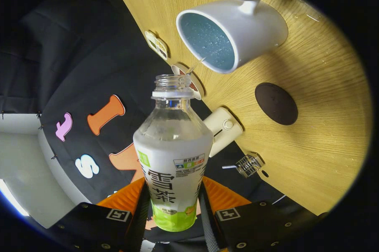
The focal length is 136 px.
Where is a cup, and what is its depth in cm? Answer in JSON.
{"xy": [233, 33], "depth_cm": 7.4}
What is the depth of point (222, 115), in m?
0.423
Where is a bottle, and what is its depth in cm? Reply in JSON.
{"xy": [172, 162], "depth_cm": 8.5}
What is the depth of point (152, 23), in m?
0.374
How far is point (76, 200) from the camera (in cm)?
103.5
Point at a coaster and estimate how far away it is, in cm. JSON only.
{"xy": [276, 103], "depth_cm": 20.0}
